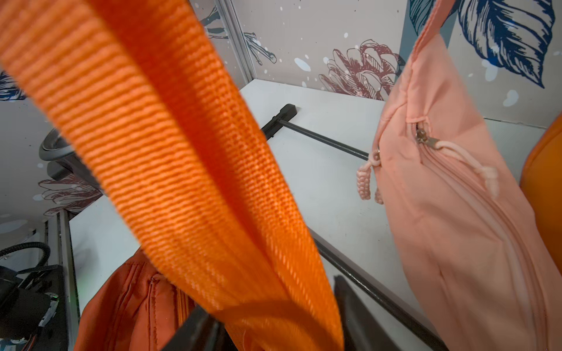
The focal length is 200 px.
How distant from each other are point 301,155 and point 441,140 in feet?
0.954

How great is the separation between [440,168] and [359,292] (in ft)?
0.570

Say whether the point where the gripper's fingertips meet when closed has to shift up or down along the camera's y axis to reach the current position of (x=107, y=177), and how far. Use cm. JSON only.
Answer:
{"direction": "up", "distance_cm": 5.0}

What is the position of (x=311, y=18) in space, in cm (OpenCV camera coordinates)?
(8.4, -38.2, 51.9)

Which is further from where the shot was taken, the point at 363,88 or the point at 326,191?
the point at 363,88

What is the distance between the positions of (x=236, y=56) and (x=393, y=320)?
2.775ft

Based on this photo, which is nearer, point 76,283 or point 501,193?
point 501,193

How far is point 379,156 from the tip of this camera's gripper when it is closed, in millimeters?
148

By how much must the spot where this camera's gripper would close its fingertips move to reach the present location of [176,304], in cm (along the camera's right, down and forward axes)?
(-13.1, 10.5, 15.5)

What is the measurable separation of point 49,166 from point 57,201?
22.6 centimetres

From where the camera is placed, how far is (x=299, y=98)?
1.957ft

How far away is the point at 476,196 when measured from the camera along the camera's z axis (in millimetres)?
146

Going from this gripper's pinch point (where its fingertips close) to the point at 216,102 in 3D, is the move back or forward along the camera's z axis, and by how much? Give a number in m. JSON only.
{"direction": "back", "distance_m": 0.044}

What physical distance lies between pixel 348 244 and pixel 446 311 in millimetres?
143

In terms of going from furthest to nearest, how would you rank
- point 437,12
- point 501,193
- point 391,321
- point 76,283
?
point 76,283 > point 391,321 > point 501,193 > point 437,12

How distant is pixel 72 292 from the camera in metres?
0.378

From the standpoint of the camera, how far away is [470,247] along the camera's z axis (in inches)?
5.63

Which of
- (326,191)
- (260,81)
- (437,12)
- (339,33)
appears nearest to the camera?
(437,12)

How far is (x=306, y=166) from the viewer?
41.6 cm

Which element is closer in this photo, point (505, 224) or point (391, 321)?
point (505, 224)

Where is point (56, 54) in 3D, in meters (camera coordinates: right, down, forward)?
(-0.045, -0.022, 0.039)

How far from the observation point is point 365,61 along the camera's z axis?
0.493m

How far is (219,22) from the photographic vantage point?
0.680 metres

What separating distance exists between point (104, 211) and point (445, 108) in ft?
2.287

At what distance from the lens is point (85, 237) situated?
46.4 centimetres

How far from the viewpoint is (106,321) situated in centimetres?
23.7

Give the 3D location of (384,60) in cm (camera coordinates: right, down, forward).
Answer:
(24.7, -24.7, 46.3)
